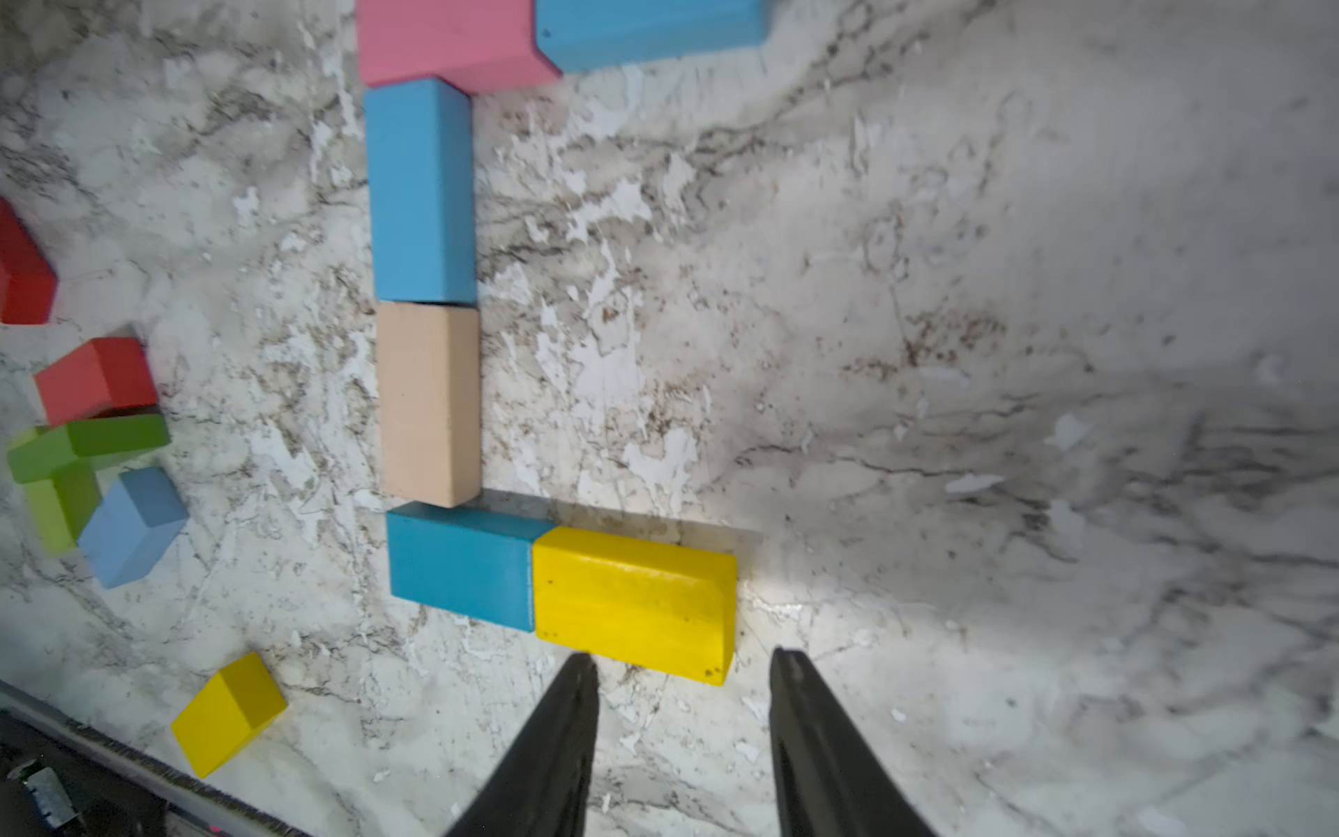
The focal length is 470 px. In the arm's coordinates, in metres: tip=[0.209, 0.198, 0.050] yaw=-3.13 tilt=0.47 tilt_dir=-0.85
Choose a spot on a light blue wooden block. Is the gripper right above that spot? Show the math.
Light blue wooden block: pixel (422, 192)
Where the gripper would land: (712, 606)
Gap right in the picture ~ -0.088 m
Gap up in the picture ~ 0.106 m
Picture right, in the arm's axes = (cos(yaw), sin(yaw)) = (cos(-3.13), sin(-3.13)) = (-1.000, -0.012)
Picture up, in the arm's axes = (-sin(yaw), cos(yaw)) = (0.012, -1.000)
Move = gap right * picture right + gap up * picture up = -0.088 * (-1.000, -0.012) + 0.106 * (0.012, -1.000) = (0.089, -0.105) m
New position = tip + move = (0.209, 0.198) + (0.089, -0.105) = (0.298, 0.093) m
Length of the move = sqrt(0.089**2 + (-0.105)**2) = 0.138 m
Lined up (within 0.02 m)? 0.138 >= 0.02, so no
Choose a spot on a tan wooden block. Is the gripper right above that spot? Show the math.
Tan wooden block: pixel (428, 402)
Where the gripper would land: (712, 606)
Gap right in the picture ~ -0.091 m
Gap up in the picture ~ 0.048 m
Picture right, in the arm's axes = (cos(yaw), sin(yaw)) = (cos(-3.13), sin(-3.13)) = (-1.000, -0.012)
Picture up, in the arm's axes = (-sin(yaw), cos(yaw)) = (0.012, -1.000)
Move = gap right * picture right + gap up * picture up = -0.091 * (-1.000, -0.012) + 0.048 * (0.012, -1.000) = (0.092, -0.047) m
New position = tip + move = (0.209, 0.198) + (0.092, -0.047) = (0.301, 0.151) m
Length of the move = sqrt(0.092**2 + (-0.047)**2) = 0.103 m
Lined up (within 0.02 m)? 0.103 >= 0.02, so no
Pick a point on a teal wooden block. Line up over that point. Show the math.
Teal wooden block: pixel (464, 565)
Where the gripper would land: (712, 606)
Gap right in the picture ~ -0.082 m
Gap up in the picture ~ -0.001 m
Picture right, in the arm's axes = (cos(yaw), sin(yaw)) = (cos(-3.13), sin(-3.13)) = (-1.000, -0.012)
Picture up, in the arm's axes = (-sin(yaw), cos(yaw)) = (0.012, -1.000)
Move = gap right * picture right + gap up * picture up = -0.082 * (-1.000, -0.012) + (-0.001) * (0.012, -1.000) = (0.082, 0.002) m
New position = tip + move = (0.209, 0.198) + (0.082, 0.002) = (0.291, 0.200) m
Length of the move = sqrt(0.082**2 + 0.002**2) = 0.082 m
Lined up before the move (within 0.02 m)? 0.082 >= 0.02, so no
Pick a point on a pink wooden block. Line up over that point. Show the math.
Pink wooden block: pixel (450, 40)
Where the gripper would land: (712, 606)
Gap right in the picture ~ -0.073 m
Gap up in the picture ~ 0.141 m
Picture right, in the arm's axes = (cos(yaw), sin(yaw)) = (cos(-3.13), sin(-3.13)) = (-1.000, -0.012)
Picture up, in the arm's axes = (-sin(yaw), cos(yaw)) = (0.012, -1.000)
Move = gap right * picture right + gap up * picture up = -0.073 * (-1.000, -0.012) + 0.141 * (0.012, -1.000) = (0.075, -0.140) m
New position = tip + move = (0.209, 0.198) + (0.075, -0.140) = (0.284, 0.058) m
Length of the move = sqrt(0.075**2 + (-0.140)**2) = 0.159 m
Lined up before the move (within 0.02 m)? 0.159 >= 0.02, so no
